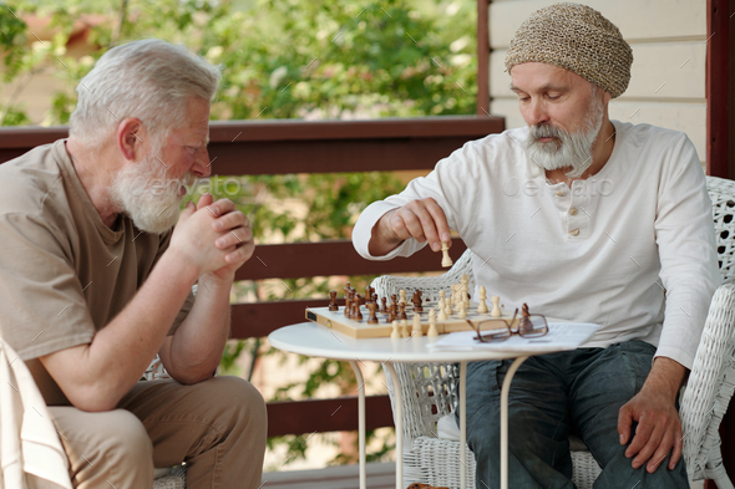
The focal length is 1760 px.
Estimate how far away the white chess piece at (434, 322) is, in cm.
296.7
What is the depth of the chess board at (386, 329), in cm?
301.2
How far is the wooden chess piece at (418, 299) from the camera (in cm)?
311.3
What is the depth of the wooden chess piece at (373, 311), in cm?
301.1
